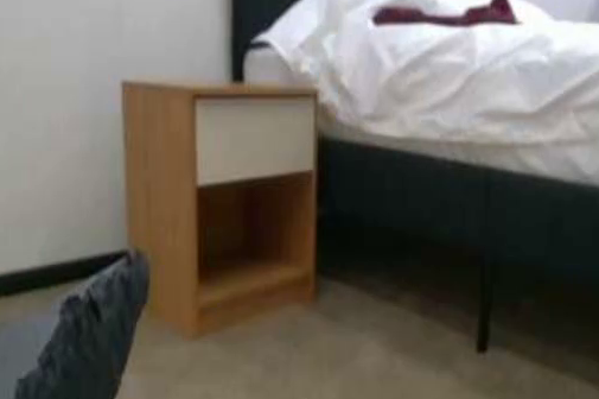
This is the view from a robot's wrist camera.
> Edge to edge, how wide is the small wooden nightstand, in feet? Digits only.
1.6
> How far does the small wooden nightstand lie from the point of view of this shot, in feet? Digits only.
4.4
